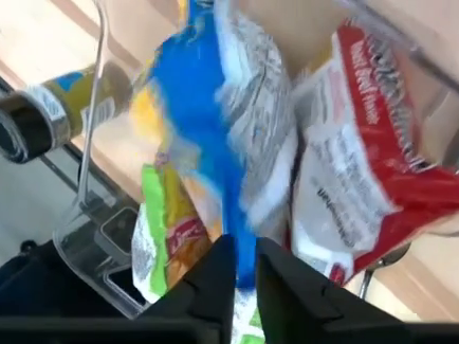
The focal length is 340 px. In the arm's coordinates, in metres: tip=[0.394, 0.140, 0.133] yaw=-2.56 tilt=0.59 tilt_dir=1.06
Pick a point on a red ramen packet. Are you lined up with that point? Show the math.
Red ramen packet: pixel (372, 180)
Spot straight below the gripper: (277, 209)
Gap right in the picture ≈ 0.027 m
Gap up in the picture ≈ 0.019 m
Picture right, in the arm's axes = (cos(yaw), sin(yaw)) = (cos(-2.56), sin(-2.56)) = (-0.836, -0.549)
Picture up, in the arm's axes = (-sin(yaw), cos(yaw)) = (0.549, -0.836)
Move = gap right × picture right + gap up × picture up = 0.027 × (-0.836, -0.549) + 0.019 × (0.549, -0.836) = (-0.012, -0.031) m
Goal = tip + move = (0.394, 0.140) + (-0.012, -0.031) = (0.382, 0.109) m
Distance to move = √((-0.012)² + (-0.031)²) = 0.033 m
Lined up (within 0.02 m)? 0.033 ≥ 0.02, so no
